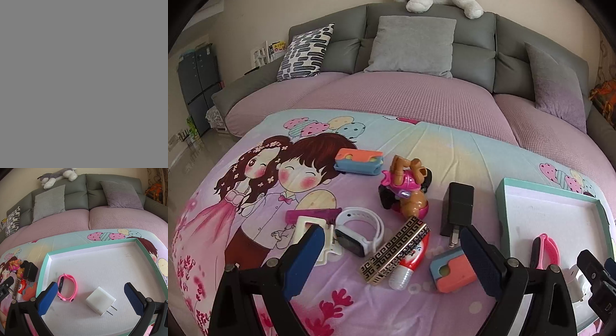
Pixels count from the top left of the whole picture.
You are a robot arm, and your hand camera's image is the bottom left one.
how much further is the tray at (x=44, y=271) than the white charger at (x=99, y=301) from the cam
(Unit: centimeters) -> 8.2
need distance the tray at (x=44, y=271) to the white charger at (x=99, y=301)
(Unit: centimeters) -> 16.3
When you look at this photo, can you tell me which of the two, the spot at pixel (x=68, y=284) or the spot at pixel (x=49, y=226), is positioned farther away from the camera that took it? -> spot at pixel (x=49, y=226)
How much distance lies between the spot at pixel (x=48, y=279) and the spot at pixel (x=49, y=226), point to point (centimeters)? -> 39.8
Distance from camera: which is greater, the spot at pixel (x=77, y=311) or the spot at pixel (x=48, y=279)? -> spot at pixel (x=48, y=279)
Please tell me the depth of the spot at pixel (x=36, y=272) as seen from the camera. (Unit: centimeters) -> 22.0
